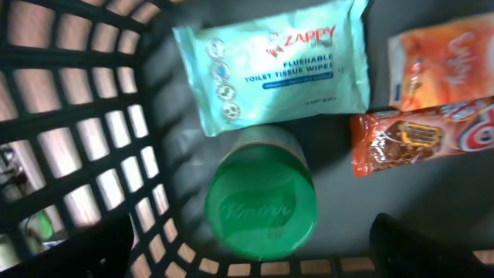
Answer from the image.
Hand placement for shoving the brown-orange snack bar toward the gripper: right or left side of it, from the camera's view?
Right.
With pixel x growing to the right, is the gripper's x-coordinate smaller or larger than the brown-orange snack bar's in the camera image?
Smaller.
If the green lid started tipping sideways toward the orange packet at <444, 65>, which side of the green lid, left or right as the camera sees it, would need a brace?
Right.
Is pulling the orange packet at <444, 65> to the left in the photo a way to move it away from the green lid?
No.
